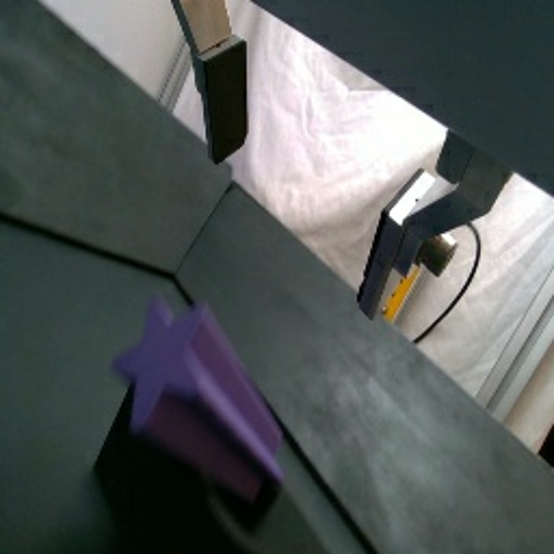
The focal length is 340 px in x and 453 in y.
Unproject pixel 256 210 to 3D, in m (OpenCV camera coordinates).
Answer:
(-0.026, -0.094, 0.620)

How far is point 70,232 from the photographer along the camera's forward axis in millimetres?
397

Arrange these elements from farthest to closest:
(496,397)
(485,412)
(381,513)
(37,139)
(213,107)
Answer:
1. (496,397)
2. (485,412)
3. (37,139)
4. (381,513)
5. (213,107)

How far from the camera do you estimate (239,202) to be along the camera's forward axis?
63.5cm

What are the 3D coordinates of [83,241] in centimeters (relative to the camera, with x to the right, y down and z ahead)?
(-22.8, -3.5, 41.0)

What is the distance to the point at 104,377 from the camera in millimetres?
275

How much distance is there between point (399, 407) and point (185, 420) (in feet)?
1.093

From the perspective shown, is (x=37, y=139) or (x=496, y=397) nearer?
(x=37, y=139)

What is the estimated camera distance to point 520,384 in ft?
1.433

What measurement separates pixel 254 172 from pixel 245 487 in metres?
0.584

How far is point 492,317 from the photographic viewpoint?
50.3 centimetres

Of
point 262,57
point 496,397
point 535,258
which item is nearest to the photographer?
point 496,397

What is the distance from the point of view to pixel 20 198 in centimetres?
35.6

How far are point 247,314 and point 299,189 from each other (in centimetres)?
27.0

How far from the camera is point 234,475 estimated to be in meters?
0.202

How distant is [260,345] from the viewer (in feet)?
1.491

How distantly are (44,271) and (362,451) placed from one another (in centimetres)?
36.0

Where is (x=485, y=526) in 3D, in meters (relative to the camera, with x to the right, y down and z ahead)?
(0.217, 0.187, 0.338)

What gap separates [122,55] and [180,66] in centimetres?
15.3

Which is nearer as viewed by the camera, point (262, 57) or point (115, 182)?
point (115, 182)

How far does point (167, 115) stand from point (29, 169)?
0.234 meters

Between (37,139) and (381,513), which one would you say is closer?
(381,513)

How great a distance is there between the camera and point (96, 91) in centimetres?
44.1
